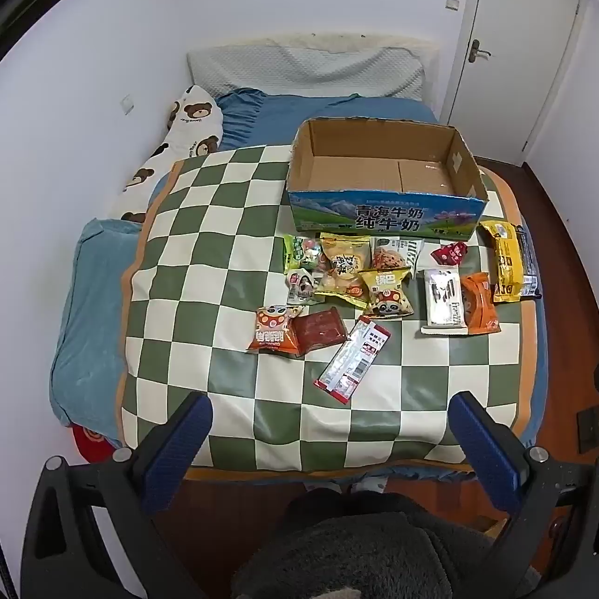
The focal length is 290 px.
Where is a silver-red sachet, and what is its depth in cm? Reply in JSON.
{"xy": [354, 359], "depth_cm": 42.5}
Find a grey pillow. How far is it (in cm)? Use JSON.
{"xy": [309, 70], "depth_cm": 128.3}
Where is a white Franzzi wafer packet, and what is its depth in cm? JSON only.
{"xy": [442, 301], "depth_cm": 43.4}
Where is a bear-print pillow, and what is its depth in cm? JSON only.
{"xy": [188, 128], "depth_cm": 112.0}
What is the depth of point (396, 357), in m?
0.427
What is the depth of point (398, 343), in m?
0.434
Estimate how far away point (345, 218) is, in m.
0.465
